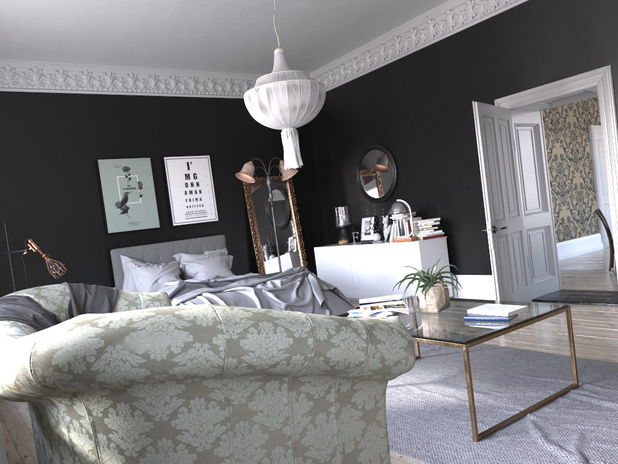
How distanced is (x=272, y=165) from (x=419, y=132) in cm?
275

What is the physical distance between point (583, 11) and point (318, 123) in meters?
4.81

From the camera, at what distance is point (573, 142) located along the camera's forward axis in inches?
417

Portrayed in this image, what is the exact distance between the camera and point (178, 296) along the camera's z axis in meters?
5.93

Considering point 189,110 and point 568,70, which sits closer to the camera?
point 568,70

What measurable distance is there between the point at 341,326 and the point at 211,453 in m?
0.58

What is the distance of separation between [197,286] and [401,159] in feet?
12.2

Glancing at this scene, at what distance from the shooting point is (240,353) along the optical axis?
1555 millimetres

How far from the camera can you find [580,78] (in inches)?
227

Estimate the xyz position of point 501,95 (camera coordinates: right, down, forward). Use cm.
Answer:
(237, -180, 657)

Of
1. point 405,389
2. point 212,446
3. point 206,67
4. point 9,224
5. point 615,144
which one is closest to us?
point 212,446

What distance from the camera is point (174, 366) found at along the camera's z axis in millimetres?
1494

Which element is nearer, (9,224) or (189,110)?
(9,224)

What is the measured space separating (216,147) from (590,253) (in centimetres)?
747

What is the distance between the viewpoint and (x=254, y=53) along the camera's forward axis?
7956 millimetres

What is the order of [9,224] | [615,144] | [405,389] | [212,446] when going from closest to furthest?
[212,446], [405,389], [615,144], [9,224]

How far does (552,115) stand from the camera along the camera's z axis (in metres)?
10.2

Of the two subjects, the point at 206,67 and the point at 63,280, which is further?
the point at 206,67

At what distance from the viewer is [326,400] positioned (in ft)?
6.30

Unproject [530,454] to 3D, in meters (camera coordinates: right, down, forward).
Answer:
(1.14, 1.08, 2.74)

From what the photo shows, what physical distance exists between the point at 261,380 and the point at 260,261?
7153 millimetres

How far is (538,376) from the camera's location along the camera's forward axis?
3896 millimetres

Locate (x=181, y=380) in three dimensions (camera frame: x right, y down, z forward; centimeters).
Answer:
(-39, 42, 165)
